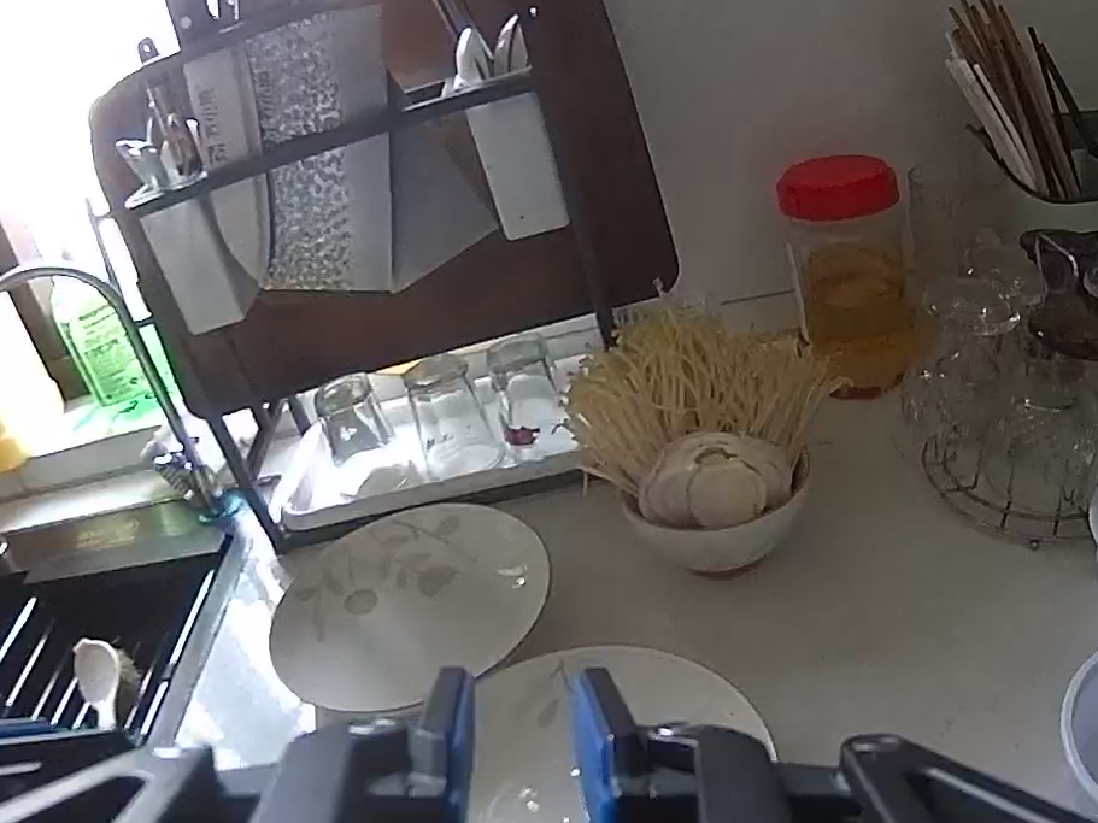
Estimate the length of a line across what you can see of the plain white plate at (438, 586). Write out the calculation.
True span ≈ 18.5 cm
Opposite edges: (275, 667), (541, 545)
Span in the image = √((541 - 275)² + (667 - 545)²) = 293 px
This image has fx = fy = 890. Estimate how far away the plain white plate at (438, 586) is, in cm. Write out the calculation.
Depth = focal length × true span / span in the image = 890 × 18.5 / 293 = 56.2 cm
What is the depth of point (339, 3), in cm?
46.8
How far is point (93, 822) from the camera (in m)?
0.075
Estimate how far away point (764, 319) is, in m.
0.741
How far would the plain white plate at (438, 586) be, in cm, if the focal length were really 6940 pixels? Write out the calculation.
Depth = focal length × true span / span in the image = 6940 × 18.5 / 293 = 438.2 cm
